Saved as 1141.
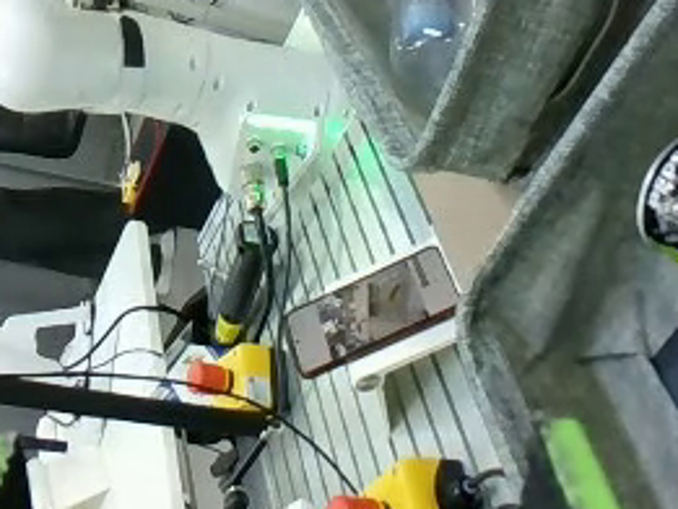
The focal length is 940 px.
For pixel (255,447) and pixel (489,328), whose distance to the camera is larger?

Pixel (255,447)

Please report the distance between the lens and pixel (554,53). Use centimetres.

42.4 centimetres

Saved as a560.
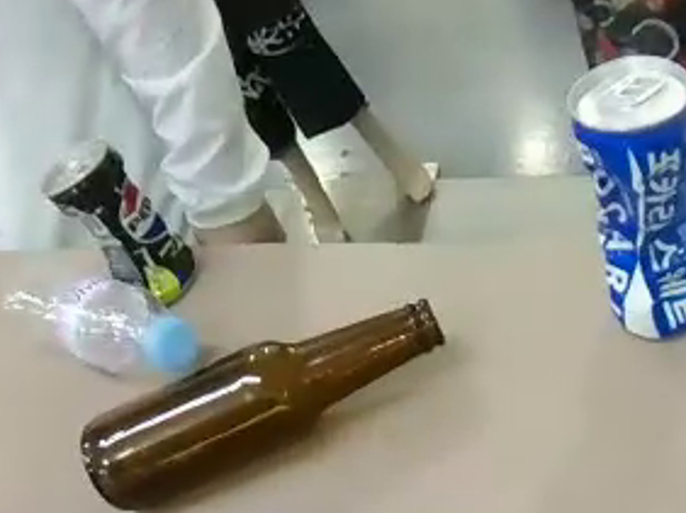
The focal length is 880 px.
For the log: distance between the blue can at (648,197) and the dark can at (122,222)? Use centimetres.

32.2 centimetres

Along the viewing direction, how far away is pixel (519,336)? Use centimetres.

43.9 centimetres

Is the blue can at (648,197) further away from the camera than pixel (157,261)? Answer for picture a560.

No

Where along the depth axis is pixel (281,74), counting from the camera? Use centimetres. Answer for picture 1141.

104.4 centimetres

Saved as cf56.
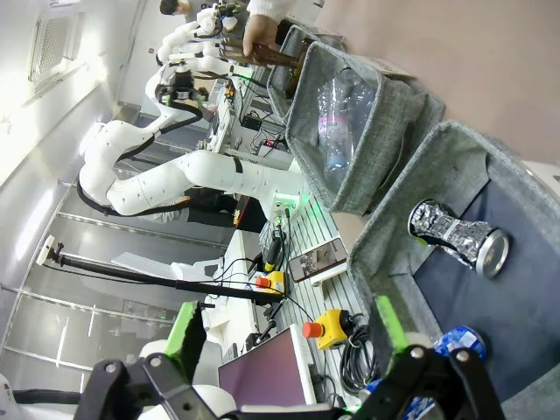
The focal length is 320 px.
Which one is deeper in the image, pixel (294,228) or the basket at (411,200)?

Pixel (294,228)

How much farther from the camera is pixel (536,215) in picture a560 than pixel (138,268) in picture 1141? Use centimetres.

51.5 centimetres

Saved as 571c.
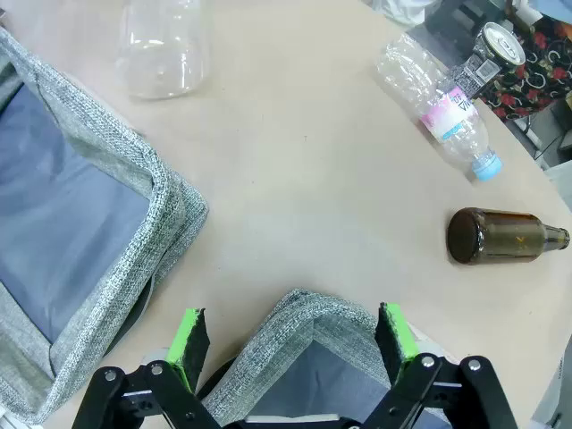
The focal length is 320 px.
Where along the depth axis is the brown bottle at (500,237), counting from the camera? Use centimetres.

25.3 centimetres

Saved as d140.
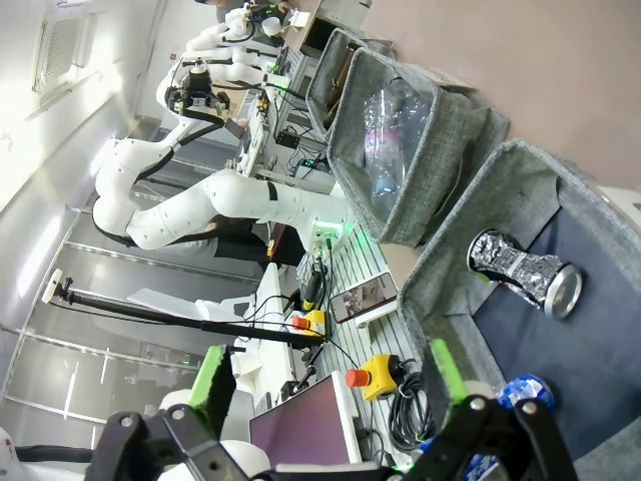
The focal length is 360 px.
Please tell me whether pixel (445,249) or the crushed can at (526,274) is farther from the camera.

Pixel (445,249)

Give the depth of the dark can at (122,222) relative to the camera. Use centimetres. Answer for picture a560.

53.6 centimetres

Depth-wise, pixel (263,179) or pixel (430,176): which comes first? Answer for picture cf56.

Pixel (430,176)

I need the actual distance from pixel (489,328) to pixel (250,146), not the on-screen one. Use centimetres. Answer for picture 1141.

68.9 centimetres

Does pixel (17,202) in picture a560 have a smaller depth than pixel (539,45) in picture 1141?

No

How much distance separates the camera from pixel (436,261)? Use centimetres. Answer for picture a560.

50.3 centimetres

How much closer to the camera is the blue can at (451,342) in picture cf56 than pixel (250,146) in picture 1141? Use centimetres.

78.3 centimetres

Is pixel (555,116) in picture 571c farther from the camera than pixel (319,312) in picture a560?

Yes

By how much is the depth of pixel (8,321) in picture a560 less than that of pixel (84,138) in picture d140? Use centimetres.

251.6 centimetres

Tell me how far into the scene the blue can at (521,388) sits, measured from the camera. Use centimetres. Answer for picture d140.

26.4 centimetres

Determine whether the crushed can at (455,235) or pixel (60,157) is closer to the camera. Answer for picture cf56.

The crushed can at (455,235)

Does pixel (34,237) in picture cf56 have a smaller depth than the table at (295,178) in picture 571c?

No

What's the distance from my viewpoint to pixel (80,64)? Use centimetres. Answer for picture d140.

233.3 centimetres

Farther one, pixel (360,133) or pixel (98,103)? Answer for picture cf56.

Pixel (98,103)

